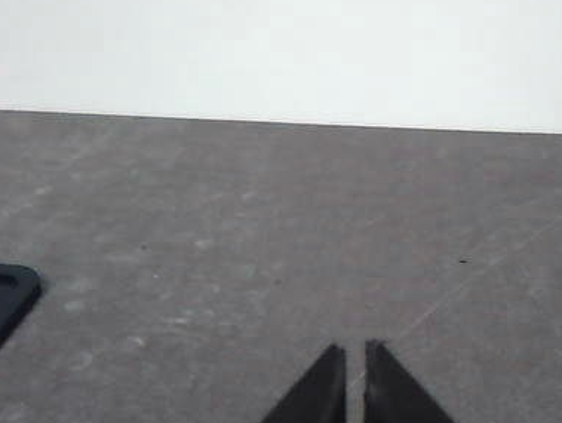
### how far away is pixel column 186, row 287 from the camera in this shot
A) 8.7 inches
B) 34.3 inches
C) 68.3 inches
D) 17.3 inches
D

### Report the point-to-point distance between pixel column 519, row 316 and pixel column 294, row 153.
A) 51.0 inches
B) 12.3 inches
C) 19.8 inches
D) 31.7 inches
B

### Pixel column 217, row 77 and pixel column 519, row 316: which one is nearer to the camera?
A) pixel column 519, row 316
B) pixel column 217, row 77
A

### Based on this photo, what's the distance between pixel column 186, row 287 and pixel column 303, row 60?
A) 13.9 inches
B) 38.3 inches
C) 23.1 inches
A

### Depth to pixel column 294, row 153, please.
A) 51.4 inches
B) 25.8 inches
B

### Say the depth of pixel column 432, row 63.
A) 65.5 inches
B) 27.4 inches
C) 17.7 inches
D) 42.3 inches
B

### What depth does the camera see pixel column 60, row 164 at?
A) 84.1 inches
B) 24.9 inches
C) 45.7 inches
B

